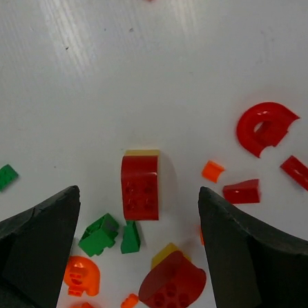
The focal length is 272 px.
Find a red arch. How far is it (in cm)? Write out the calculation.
Position in the image: (264, 128)
Endpoints: (245, 148), (279, 104)
Apparent span = √((279 − 245)² + (148 − 104)²) = 56 px
True span ≈ 4.7 cm
Depth = focal length × true span ÷ apparent span = 272 × 4.7 ÷ 56 = 22.8 cm
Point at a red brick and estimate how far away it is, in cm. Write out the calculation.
Position in the image: (141, 188)
Endpoints: (121, 185), (157, 185)
Apparent span = 157 − 121 = 36 px
True span ≈ 3.1 cm
Depth = focal length × true span ÷ apparent span = 272 × 3.1 ÷ 36 = 23.4 cm
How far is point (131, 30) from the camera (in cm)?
23.1
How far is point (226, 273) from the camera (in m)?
0.09
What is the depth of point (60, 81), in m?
0.25
